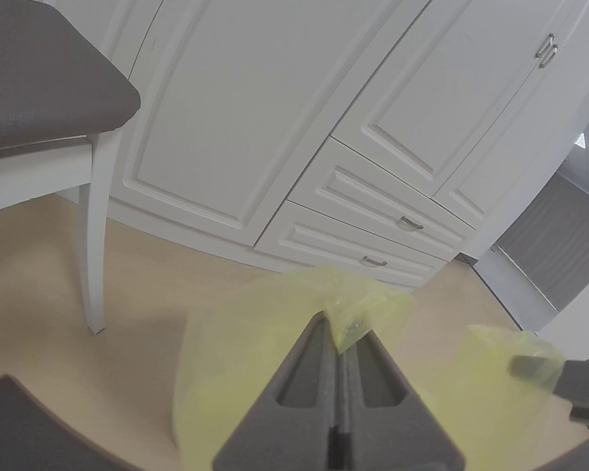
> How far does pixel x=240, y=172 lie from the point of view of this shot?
About 20.1 inches.
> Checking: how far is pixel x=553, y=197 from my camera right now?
About 156.4 inches.
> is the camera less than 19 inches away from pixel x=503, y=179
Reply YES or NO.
NO.
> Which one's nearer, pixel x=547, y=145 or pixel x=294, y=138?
Pixel x=294, y=138.
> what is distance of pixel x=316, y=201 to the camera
About 23.3 inches.
